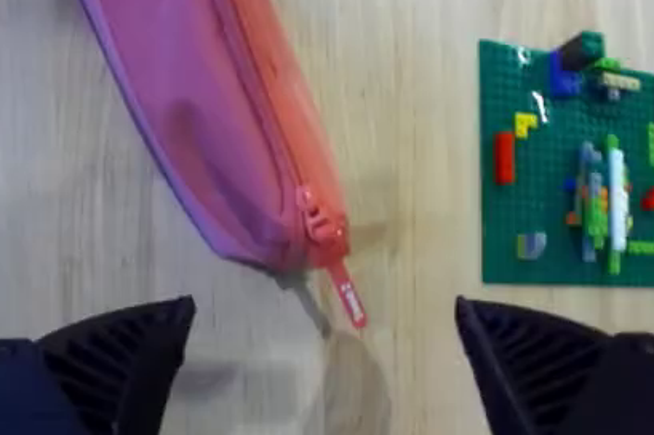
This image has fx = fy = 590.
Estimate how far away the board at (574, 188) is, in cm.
39.3
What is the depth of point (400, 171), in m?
0.362
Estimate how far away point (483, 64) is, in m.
0.388
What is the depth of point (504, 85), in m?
0.392
